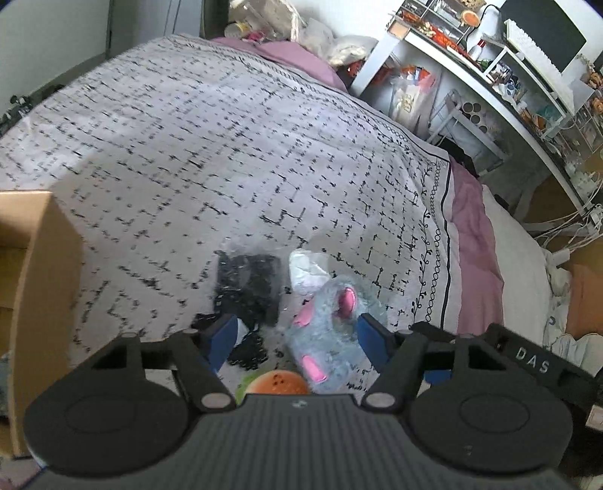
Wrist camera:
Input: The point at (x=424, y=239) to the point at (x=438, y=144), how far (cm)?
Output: 75.6 cm
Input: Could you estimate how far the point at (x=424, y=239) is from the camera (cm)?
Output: 39.4 cm
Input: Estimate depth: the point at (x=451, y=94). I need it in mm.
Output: 793 mm
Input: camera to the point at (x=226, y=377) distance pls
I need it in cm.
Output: 21.3 cm
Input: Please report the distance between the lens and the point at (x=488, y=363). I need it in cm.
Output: 7.2 cm
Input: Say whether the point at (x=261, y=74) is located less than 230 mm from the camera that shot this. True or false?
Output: false
